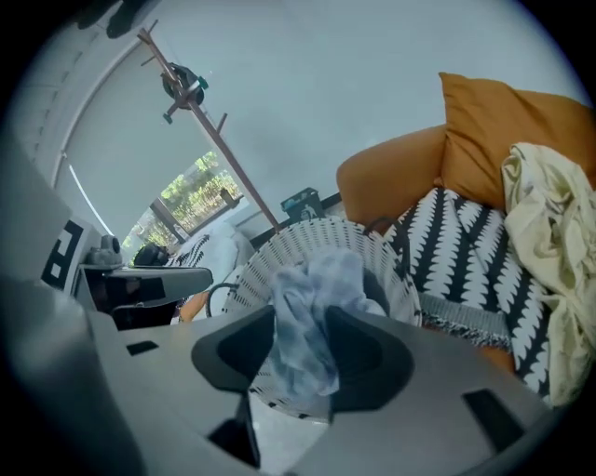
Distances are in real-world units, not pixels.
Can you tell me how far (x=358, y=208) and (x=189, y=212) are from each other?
155.0 cm

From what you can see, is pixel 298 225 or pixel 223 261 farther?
pixel 223 261

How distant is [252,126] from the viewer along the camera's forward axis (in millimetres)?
788

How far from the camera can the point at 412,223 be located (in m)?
0.27

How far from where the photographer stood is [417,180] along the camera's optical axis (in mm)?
278

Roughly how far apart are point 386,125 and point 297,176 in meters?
0.71

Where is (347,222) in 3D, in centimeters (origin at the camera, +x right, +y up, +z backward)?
(10.9, 3.7, -32.0)

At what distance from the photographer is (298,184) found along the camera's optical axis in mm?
1053

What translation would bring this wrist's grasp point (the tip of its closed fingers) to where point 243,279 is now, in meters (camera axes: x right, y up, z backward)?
(-0.146, -0.056, -0.242)

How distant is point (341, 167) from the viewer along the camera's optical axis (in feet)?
0.95

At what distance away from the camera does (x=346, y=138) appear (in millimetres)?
912

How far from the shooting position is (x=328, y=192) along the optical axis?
113.0cm

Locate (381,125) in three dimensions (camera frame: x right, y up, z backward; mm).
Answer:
(516, 728, -691)

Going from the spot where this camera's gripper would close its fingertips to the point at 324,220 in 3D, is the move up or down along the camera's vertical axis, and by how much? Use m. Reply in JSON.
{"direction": "up", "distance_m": 0.101}

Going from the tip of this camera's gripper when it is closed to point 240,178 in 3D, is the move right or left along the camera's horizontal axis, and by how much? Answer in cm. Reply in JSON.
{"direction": "left", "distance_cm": 26.1}

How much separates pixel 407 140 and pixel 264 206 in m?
0.60

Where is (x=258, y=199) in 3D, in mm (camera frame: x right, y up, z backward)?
(-202, 183, -632)

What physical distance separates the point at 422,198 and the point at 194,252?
1.15 m

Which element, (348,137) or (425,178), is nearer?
(425,178)

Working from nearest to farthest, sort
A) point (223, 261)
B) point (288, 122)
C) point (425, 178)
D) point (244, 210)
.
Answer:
point (425, 178) < point (223, 261) < point (288, 122) < point (244, 210)

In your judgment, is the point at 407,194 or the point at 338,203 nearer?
the point at 407,194

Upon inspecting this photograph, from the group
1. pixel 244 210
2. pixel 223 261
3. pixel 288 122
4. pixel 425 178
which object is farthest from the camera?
pixel 244 210

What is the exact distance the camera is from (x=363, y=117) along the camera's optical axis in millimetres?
753

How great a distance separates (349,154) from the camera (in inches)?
38.71

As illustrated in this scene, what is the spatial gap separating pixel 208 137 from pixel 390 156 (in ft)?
3.91

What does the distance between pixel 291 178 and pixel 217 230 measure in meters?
0.66

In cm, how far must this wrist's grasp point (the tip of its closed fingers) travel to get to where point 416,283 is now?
23.5
